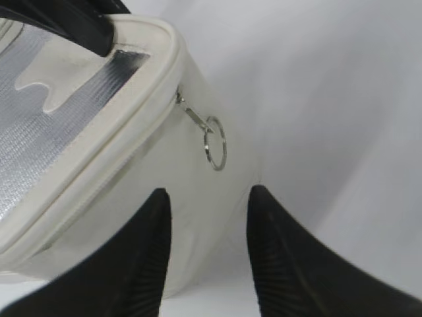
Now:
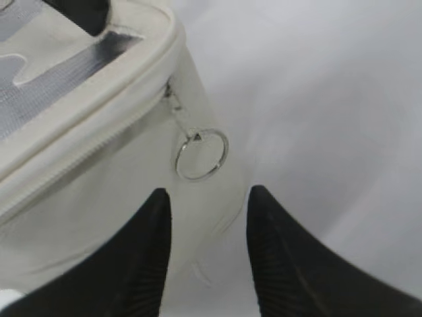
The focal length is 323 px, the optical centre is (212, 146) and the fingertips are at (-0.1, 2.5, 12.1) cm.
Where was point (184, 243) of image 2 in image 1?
[215, 225]
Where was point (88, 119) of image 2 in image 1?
[117, 137]
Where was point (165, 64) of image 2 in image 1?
[173, 76]
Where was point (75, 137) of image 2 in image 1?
[109, 153]
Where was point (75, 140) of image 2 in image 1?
[110, 156]
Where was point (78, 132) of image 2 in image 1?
[110, 149]
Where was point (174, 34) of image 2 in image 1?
[177, 49]
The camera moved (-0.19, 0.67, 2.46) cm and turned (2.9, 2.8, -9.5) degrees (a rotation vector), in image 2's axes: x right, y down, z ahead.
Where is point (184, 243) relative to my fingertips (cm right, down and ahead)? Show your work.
Same point in image 1: (215, 225)
Lens distortion: small
Corrected for the turn = (215, 225) rotated by (-2.9, -2.8, 9.5) degrees = (185, 241)
Shift in y = 241 − 243 = -2 px, too small to triangulate
Estimated depth ≈ 18.5 cm
Right of the camera = (x − centre x) × depth / focal length = (184 − 212) × 18.5 / 323 = -1.6 cm
Down from the camera = (y − centre y) × depth / focal length = (243 − 146) × 18.5 / 323 = 5.6 cm
Offset = (right, down, depth) − fingertips = (-1.6, 5.6, 18.5) − (-0.1, 2.5, 12.1) = (-1.5, 3.1, 6.4) cm
Would the fingertips close on that exact spot? no
